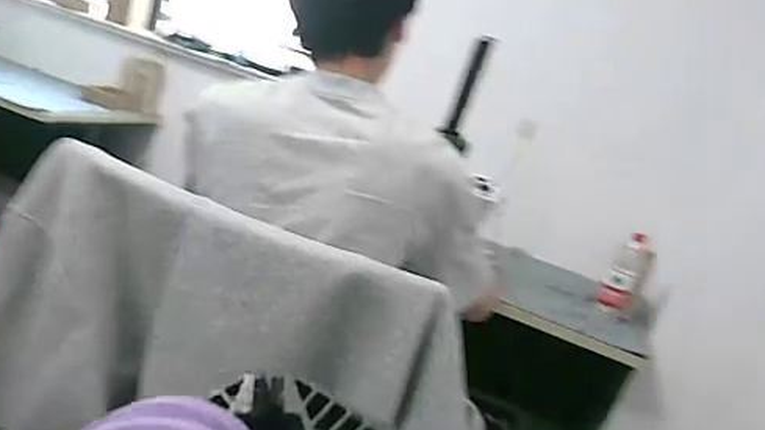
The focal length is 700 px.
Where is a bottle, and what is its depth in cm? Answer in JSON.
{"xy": [621, 285], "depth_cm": 171.0}
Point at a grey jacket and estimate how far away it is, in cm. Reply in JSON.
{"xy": [118, 290], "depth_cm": 77.4}
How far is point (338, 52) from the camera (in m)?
1.031
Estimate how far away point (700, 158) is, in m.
1.726
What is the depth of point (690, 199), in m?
1.745
